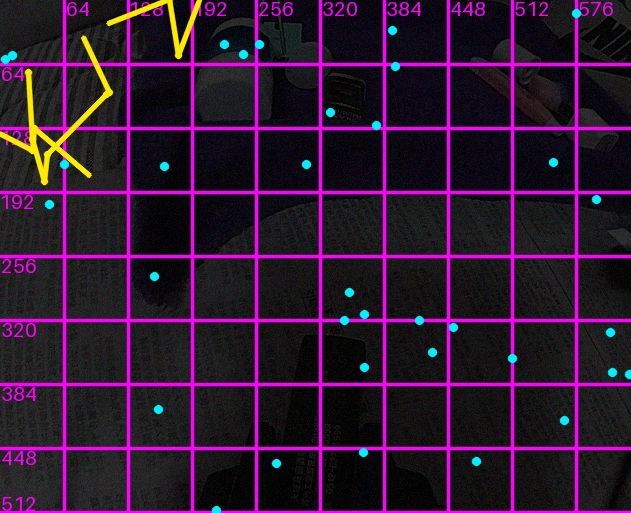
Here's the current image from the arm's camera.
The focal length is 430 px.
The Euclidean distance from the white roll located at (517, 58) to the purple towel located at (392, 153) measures 21.6 cm.
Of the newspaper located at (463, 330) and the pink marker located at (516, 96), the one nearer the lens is the newspaper.
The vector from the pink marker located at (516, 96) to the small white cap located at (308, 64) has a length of 15.3 cm.
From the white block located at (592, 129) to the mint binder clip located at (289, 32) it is 20.8 cm.
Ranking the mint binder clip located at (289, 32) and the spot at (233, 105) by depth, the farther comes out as the mint binder clip located at (289, 32).
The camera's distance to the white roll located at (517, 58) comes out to 29.4 cm.
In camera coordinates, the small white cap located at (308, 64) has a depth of 22.0 cm.
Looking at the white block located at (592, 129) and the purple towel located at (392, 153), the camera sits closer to the purple towel.
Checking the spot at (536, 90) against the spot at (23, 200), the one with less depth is the spot at (23, 200).
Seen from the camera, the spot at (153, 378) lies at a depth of 12.4 cm.
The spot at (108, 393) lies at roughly 11.8 cm from the camera.
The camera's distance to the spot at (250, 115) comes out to 17.9 cm.
